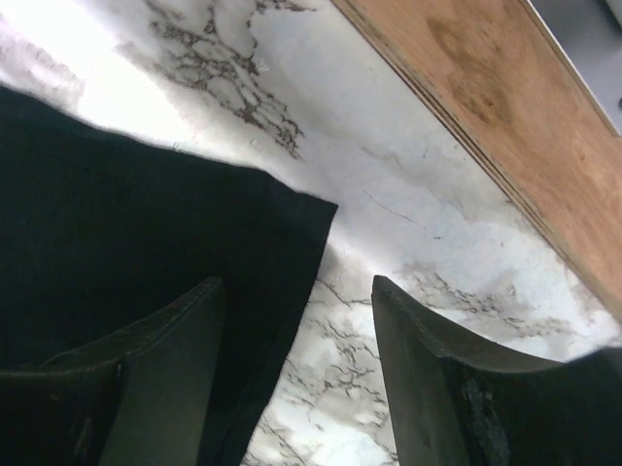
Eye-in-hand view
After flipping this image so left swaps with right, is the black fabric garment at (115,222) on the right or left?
Right.
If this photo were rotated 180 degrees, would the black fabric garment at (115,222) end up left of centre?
No.
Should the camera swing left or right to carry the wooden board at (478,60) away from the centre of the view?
Left.
